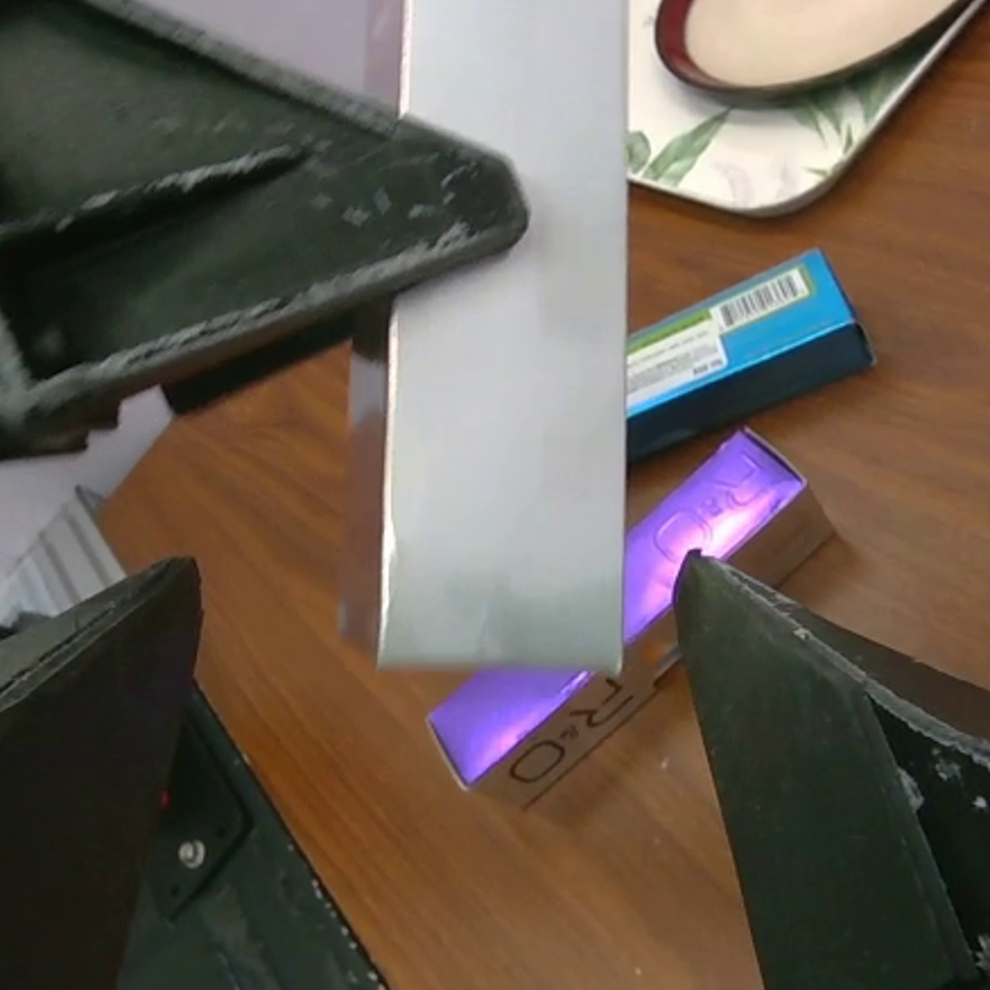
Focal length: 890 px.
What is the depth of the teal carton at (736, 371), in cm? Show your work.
Real span: about 5.7 cm
Endpoints: (708, 301), (753, 411)
Apparent span = sqrt((753 - 708)^2 + (411 - 301)^2) = 119 px
Distance from the camera = focal length * real span / apparent span = 890 * 5.7 / 119 = 42.6 cm
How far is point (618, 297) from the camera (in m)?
0.149
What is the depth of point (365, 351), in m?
0.153
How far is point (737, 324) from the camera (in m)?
0.409
